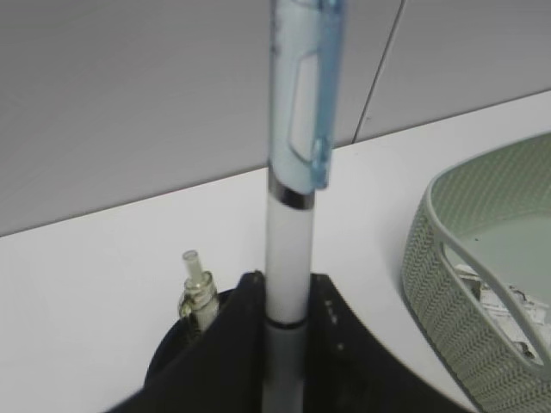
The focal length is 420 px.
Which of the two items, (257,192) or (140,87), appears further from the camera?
(257,192)

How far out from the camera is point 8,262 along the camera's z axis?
0.274 metres

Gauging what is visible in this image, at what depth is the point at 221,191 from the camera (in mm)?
332

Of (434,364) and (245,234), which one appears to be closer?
(434,364)

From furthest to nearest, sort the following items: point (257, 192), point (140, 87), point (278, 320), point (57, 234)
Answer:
1. point (257, 192)
2. point (57, 234)
3. point (140, 87)
4. point (278, 320)

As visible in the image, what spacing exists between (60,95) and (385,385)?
9.10 inches

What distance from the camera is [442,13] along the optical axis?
31.9 cm

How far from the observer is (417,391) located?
66mm

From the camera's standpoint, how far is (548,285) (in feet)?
1.007

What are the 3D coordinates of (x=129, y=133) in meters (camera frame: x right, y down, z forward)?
(-0.094, -0.037, 0.274)

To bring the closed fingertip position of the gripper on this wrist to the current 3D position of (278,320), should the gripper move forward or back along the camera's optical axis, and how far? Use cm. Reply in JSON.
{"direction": "back", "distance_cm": 2.2}

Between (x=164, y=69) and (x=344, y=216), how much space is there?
170 mm

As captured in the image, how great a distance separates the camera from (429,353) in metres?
0.267

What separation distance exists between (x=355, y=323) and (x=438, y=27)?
1.000 feet

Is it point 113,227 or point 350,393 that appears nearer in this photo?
point 350,393

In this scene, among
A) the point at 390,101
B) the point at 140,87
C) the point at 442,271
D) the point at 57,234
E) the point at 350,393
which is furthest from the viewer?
the point at 390,101

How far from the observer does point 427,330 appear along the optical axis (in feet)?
0.881

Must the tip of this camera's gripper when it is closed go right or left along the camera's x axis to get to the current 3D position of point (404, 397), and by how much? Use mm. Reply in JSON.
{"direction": "right", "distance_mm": 17}

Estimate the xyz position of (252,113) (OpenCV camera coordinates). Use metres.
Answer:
(-0.017, -0.056, 0.308)

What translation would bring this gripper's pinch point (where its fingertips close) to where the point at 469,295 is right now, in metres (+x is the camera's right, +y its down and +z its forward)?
(0.094, 0.017, 0.092)

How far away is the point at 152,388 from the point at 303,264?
0.041m

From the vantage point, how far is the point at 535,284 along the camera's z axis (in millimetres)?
306

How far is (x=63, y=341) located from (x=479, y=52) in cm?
38.9

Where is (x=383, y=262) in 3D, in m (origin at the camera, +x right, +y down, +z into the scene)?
(0.078, 0.052, 0.306)

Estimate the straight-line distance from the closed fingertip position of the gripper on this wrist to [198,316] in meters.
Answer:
0.047

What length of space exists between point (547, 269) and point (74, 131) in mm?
340

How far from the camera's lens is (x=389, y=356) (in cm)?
7.8
